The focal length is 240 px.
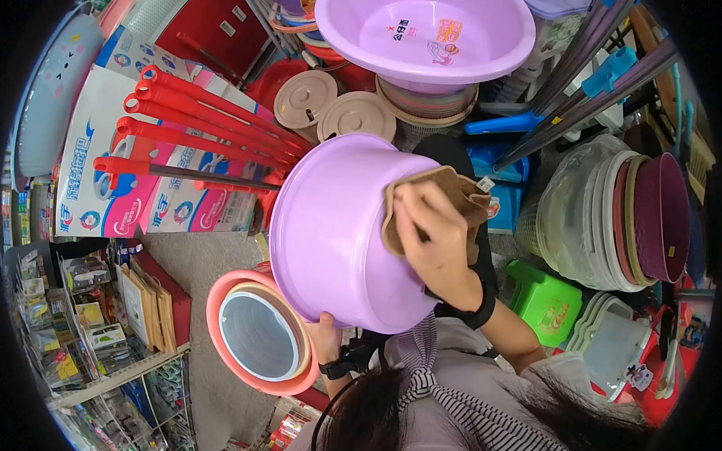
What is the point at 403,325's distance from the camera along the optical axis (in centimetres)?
30.7

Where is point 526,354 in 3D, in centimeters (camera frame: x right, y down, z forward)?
(24.0, 18.8, 24.3)

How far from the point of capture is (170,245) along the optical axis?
102.6cm

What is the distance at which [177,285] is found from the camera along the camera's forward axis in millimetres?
1038

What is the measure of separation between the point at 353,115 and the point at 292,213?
42.1 cm

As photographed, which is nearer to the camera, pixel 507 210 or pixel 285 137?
pixel 285 137

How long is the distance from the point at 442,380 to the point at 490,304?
0.365 feet

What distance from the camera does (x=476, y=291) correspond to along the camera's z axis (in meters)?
0.235

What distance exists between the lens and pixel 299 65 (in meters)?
0.798

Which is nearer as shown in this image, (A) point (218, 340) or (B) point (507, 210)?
(A) point (218, 340)

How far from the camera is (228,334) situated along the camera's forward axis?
20.49 inches

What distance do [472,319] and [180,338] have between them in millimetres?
1569

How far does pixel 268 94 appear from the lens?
2.825 feet

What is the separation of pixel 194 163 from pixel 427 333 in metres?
0.657

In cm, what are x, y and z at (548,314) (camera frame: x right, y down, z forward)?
(55.5, 26.4, 50.3)

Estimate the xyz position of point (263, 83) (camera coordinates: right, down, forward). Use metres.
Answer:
(-0.421, -0.615, 0.832)

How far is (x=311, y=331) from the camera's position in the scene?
1.082 ft

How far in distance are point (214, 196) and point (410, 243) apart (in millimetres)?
678

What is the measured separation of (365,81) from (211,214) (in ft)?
2.428

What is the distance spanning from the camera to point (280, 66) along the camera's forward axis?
31.34 inches
